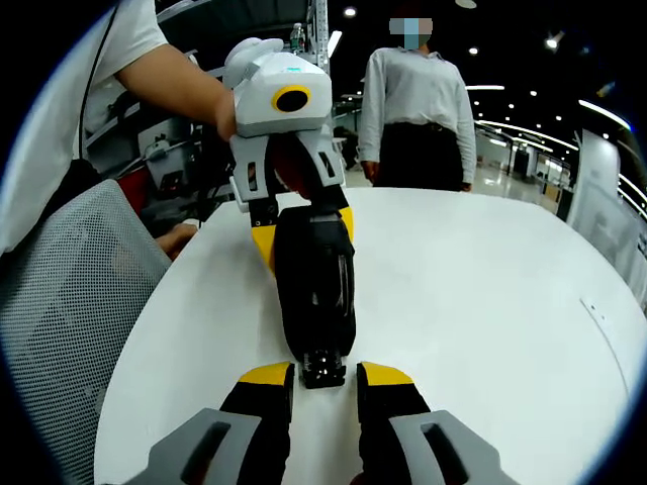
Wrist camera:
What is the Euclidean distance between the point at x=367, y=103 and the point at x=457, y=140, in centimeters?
About 38.5 centimeters.
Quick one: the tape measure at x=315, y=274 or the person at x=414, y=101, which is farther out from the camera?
The person.
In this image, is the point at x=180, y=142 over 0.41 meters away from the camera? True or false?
True.
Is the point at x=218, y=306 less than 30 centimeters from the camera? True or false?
True.
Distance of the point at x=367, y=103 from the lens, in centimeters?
About 69.3 centimeters.
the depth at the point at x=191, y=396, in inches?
About 4.4 inches.
